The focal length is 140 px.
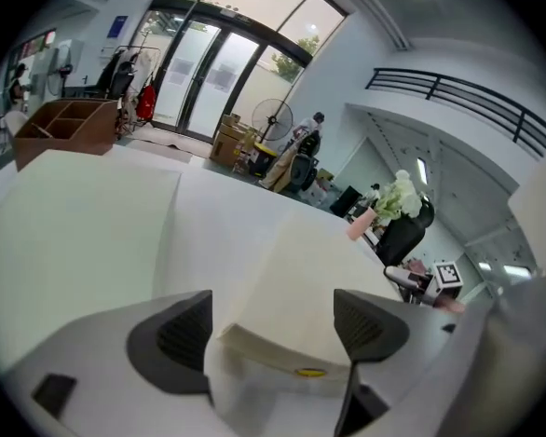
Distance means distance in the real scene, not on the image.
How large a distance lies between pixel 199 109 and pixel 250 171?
1740mm

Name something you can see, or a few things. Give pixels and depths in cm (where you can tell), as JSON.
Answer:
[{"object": "white round-cornered counter", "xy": [220, 197], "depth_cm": 28.7}, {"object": "cream flat square board", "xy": [293, 266]}, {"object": "pale green flat square board", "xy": [71, 228]}, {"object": "brown wooden compartment box", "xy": [65, 128]}]

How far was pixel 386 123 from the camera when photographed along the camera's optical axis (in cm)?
243.6

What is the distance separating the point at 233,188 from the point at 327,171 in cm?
394.7

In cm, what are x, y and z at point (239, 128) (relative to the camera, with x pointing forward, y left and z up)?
(230.0, 60.8, 166.4)

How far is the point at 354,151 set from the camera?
11.340 feet

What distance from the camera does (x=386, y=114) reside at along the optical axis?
181.1 cm

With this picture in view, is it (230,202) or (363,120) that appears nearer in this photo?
(230,202)

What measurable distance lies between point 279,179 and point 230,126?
1264 mm

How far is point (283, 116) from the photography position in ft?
7.926

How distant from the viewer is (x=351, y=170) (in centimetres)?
390.9

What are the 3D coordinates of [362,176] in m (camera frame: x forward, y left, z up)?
(4.143, -3.012, 1.432)

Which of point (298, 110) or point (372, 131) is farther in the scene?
point (372, 131)

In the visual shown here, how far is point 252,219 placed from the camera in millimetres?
280

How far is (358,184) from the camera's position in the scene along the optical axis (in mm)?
4316

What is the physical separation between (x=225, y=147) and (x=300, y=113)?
1763 millimetres

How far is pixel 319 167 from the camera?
3.554 meters

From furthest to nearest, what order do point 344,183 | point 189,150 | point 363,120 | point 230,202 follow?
1. point 344,183
2. point 363,120
3. point 189,150
4. point 230,202
